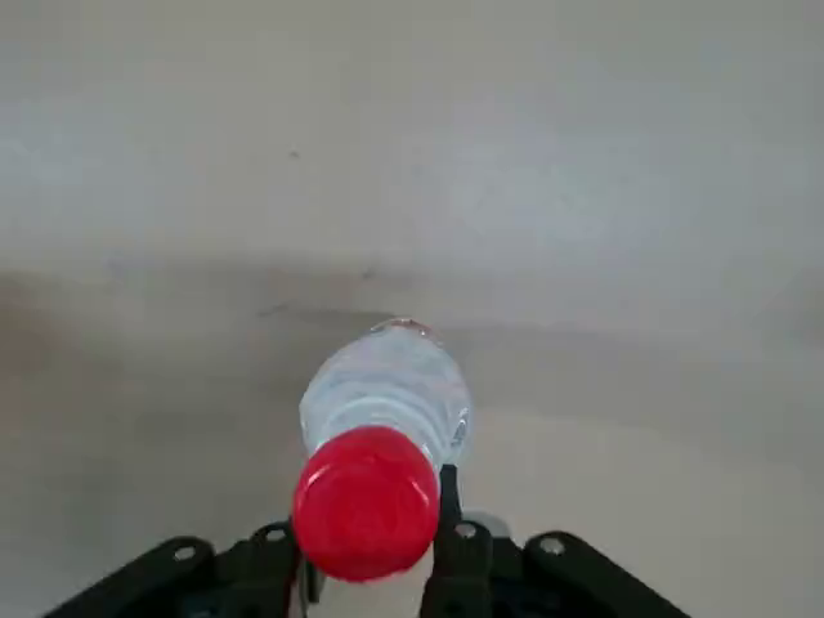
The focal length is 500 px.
Tell me the width of the red cap at pixel (x=365, y=511) in the real world. No need to be exact. -> approximately 3 centimetres
Depth to the red cap at pixel (x=365, y=511), please. No need to be exact. -> approximately 12 centimetres
